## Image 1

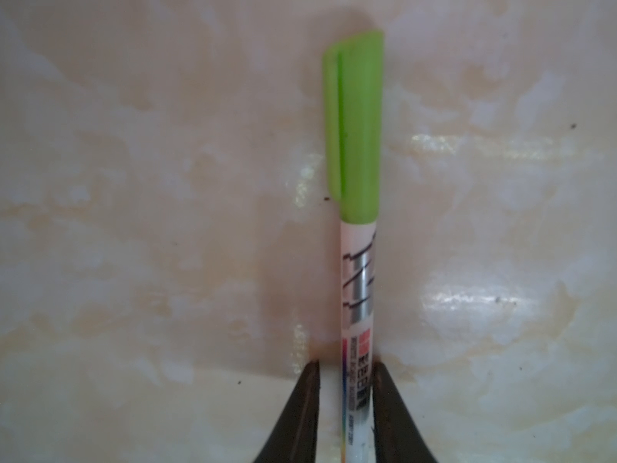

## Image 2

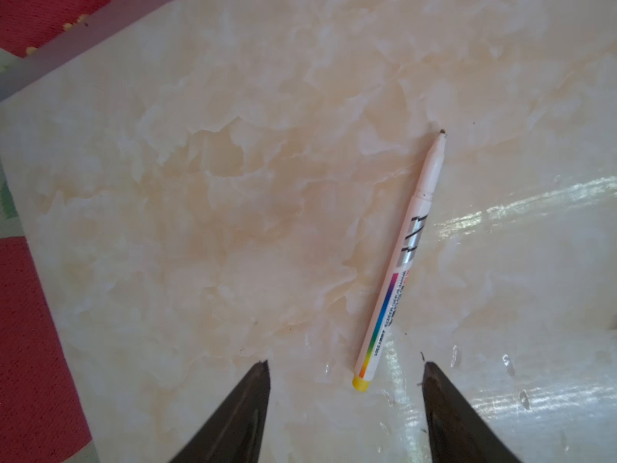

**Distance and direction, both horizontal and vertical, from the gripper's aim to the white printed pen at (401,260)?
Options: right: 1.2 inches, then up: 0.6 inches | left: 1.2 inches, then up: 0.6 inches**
right: 1.2 inches, then up: 0.6 inches

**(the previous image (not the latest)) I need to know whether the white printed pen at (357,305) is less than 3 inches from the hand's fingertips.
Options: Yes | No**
Yes

